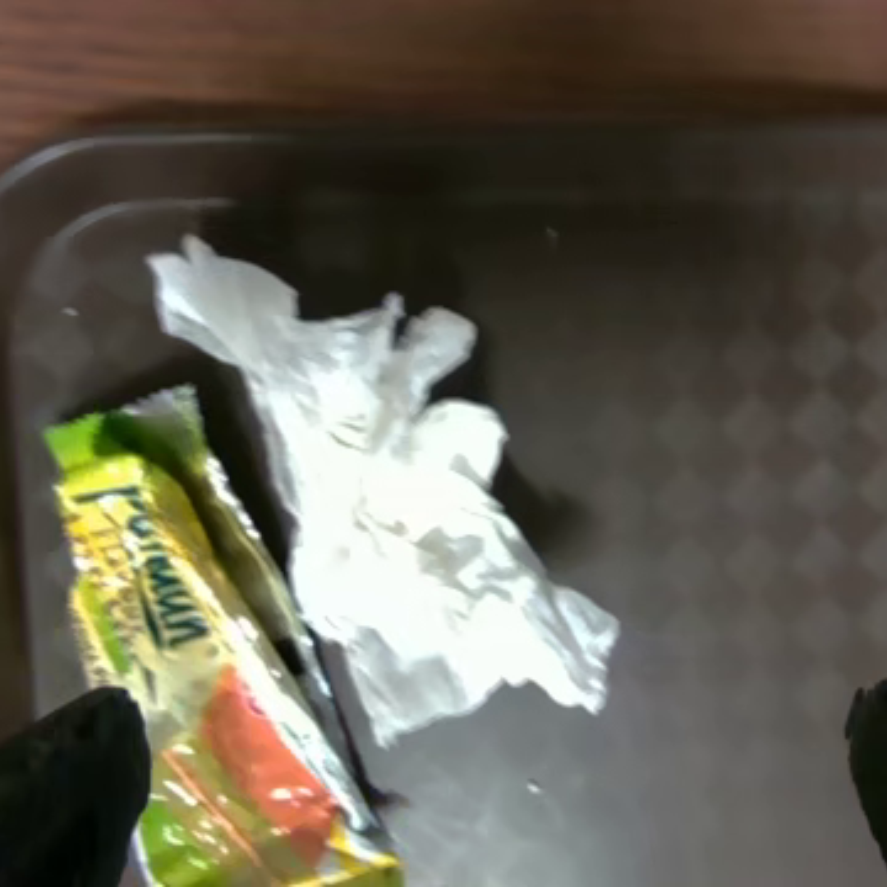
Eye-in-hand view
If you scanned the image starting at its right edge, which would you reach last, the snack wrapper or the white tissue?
the snack wrapper
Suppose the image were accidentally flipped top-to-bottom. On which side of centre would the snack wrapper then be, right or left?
left
